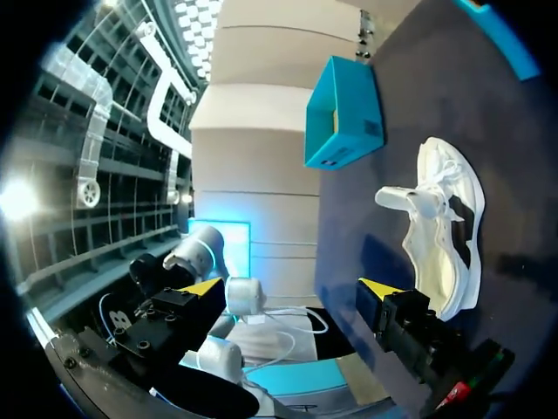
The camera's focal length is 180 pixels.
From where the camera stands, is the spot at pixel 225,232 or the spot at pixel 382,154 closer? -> spot at pixel 382,154
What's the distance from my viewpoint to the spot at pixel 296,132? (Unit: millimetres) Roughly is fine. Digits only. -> 1640
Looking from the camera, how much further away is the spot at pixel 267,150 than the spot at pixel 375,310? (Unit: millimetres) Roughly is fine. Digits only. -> 1647
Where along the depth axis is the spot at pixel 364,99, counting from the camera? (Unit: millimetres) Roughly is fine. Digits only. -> 407
